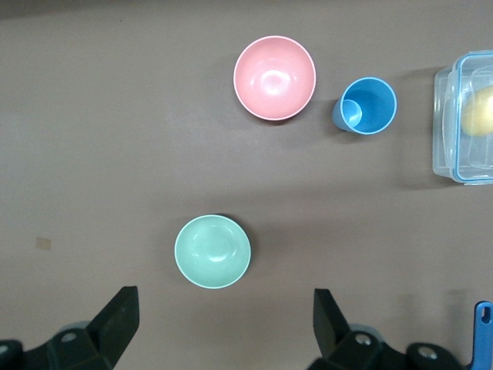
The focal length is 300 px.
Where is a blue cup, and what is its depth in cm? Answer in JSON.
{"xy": [365, 109], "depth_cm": 52.4}
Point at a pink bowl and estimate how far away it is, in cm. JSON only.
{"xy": [274, 69], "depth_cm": 52.6}
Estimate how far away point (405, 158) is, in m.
0.553
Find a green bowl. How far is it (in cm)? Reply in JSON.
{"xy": [212, 252], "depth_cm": 57.6}
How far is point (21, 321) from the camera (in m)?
0.604
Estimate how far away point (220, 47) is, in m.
0.539
